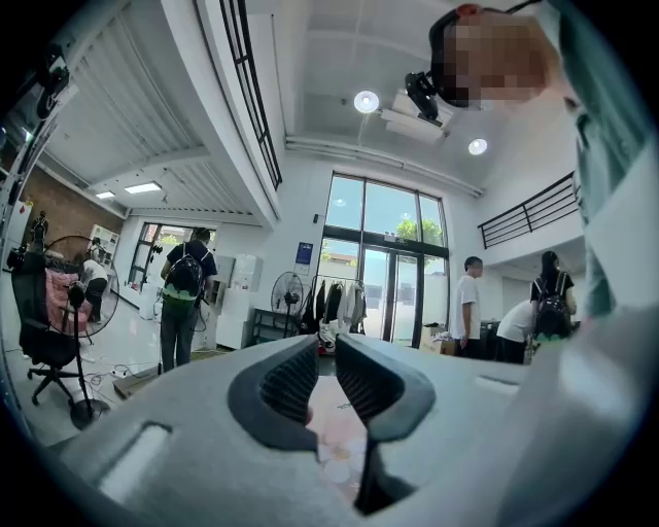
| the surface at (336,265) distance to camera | 11 feet |
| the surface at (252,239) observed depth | 10 feet |
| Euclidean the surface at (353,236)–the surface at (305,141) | 9 feet |
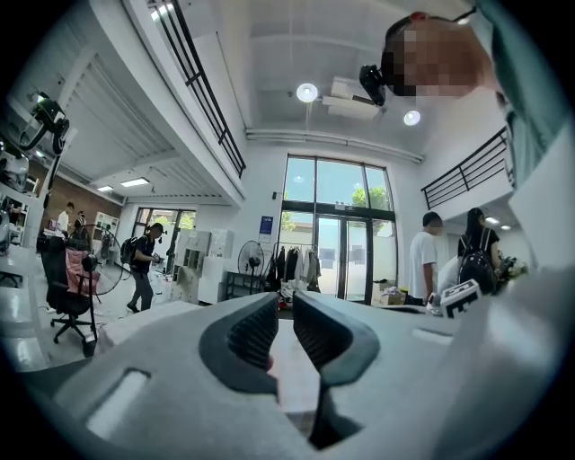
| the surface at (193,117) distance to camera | 4 feet |
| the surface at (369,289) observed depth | 10 feet |
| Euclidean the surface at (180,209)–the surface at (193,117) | 12 feet |
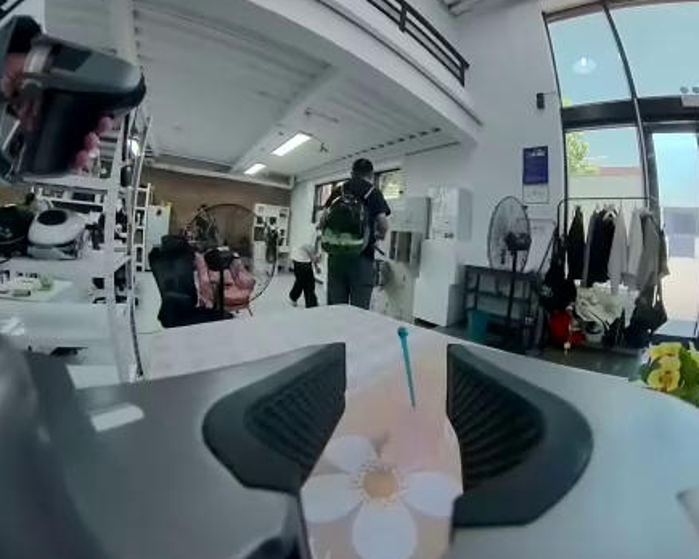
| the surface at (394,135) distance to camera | 11 feet |
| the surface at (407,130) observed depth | 10 feet |
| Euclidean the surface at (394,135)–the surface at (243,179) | 14 feet |
